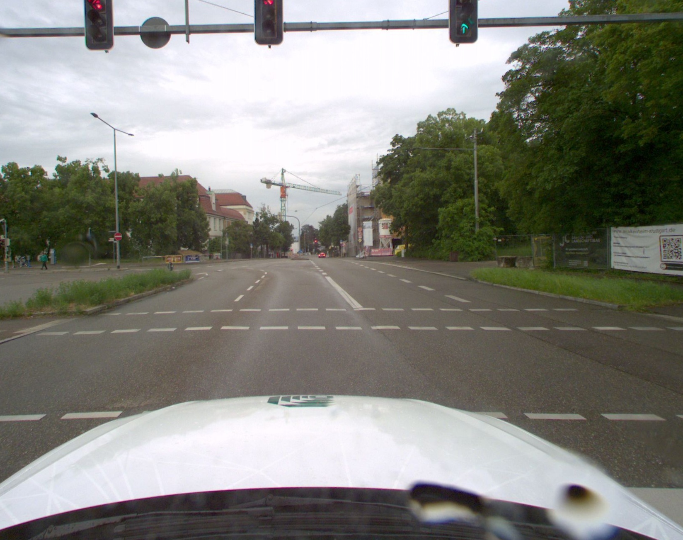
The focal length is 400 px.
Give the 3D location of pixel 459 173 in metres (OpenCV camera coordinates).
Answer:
(10.34, -8.59, 36.97)

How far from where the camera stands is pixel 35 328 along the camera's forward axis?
7597 millimetres

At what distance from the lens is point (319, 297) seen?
11922 mm

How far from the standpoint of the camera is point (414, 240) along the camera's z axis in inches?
1904

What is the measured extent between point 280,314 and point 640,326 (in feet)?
22.8

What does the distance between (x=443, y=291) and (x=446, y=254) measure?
75.4 ft

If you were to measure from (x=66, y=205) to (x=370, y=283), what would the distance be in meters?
48.5

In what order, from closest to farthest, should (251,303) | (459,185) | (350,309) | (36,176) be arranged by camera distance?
1. (350,309)
2. (251,303)
3. (459,185)
4. (36,176)

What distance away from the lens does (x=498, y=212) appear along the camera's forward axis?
41948 mm

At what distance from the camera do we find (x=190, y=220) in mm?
55609

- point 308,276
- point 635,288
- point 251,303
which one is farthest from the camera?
point 308,276

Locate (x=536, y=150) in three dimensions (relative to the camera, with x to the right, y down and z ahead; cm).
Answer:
(887, -549, 1940)

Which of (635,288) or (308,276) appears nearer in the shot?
(635,288)

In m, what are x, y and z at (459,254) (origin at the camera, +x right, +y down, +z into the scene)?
(9.53, -1.37, 34.77)

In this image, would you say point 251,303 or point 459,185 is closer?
point 251,303

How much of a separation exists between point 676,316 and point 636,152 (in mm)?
9431

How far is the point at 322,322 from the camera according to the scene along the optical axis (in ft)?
26.3

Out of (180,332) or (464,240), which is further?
(464,240)

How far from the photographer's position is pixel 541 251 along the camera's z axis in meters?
25.6

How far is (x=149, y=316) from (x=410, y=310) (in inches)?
238

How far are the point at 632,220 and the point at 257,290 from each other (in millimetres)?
14838

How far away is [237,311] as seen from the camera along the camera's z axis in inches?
368

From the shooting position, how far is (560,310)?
1015 centimetres
